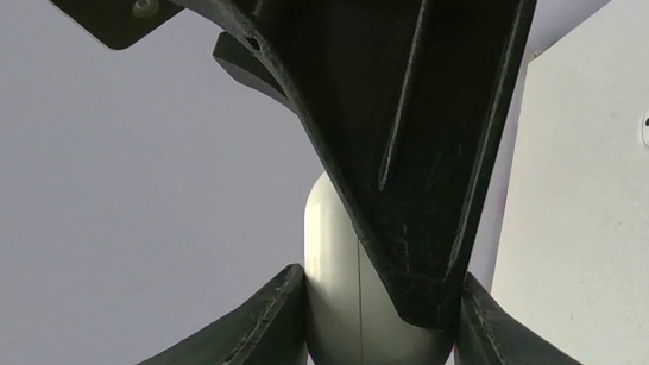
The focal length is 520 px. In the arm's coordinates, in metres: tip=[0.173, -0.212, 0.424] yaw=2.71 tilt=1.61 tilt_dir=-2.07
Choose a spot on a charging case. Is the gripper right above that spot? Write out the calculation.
Charging case: at (357, 343)
Spot straight below the gripper: right of the picture
Gap right in the picture ≈ 0.007 m, ignoring height (the point only appears left of the landing spot because of the viewpoint)
Gap up in the picture ≈ -0.027 m
Picture right, in the arm's axes = (cos(yaw), sin(yaw)) = (cos(2.71), sin(2.71)) = (-0.908, 0.418)
Picture up, in the arm's axes = (-sin(yaw), cos(yaw)) = (-0.418, -0.908)
Move = gap right × picture right + gap up × picture up = 0.007 × (-0.908, 0.418) + (-0.027) × (-0.418, -0.908) = (0.005, 0.027) m
Target = tip + move = (0.173, -0.212) + (0.005, 0.027) = (0.178, -0.185) m
Length of the move = √(0.005² + 0.027²) = 0.027 m
Lined up (within 0.02 m)? 0.027 ≥ 0.02, so no
